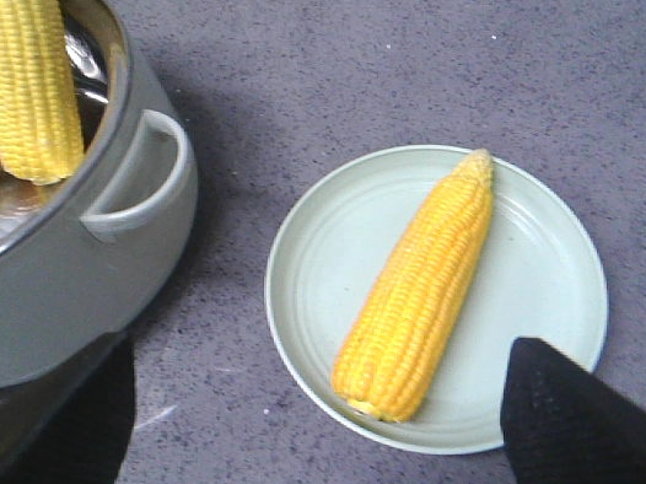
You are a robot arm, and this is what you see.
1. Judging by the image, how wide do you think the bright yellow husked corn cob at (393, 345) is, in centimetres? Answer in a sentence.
The real width of the bright yellow husked corn cob at (393, 345) is roughly 4.8 cm.
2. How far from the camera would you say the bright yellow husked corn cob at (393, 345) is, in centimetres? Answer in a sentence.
The distance from the camera to the bright yellow husked corn cob at (393, 345) is 32.5 cm.
